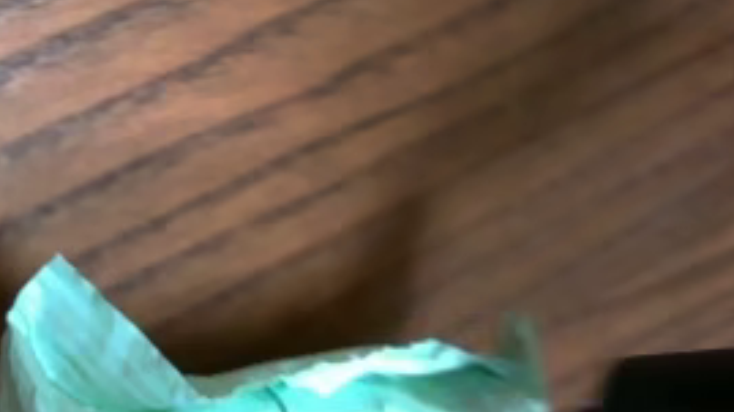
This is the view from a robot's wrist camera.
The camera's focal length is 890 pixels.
How far away does the spot at pixel <380, 156> sit from the point where this was shot?
=> 13.2 cm.
Which has the larger distance to the camera, the spot at pixel <397, 4> or the spot at pixel <83, 285>?
=> The spot at pixel <397, 4>.
Is the spot at pixel <361, 399> out past 30 cm from the camera? True or false?
=> False.
Depth reading at the spot at pixel <339, 383>?
=> 10.8 cm.
What distance is there between the spot at pixel <271, 137> and the spot at pixel <339, 383>?
=> 3.4 cm.
Say how far the spot at pixel <380, 156> is from the spot at pixel <397, 4>.
=> 2.1 cm.
Find the depth of the spot at pixel <271, 137>.
=> 11.9 cm.
Range to the spot at pixel <304, 162>?
=> 12.3 cm.
